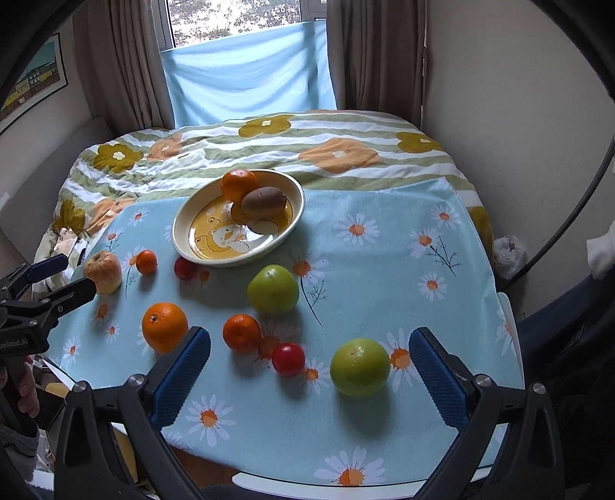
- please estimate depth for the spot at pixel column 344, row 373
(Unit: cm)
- Approximately 17.1 centimeters.
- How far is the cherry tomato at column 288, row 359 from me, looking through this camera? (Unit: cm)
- The cherry tomato at column 288, row 359 sits about 19.9 centimeters away.
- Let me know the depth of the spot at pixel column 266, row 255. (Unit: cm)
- The spot at pixel column 266, row 255 sits about 30.2 centimeters away.
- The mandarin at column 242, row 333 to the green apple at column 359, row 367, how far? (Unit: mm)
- They're about 113 millimeters apart.
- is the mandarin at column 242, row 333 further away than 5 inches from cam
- Yes.
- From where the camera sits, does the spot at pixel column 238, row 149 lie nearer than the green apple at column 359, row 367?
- No.
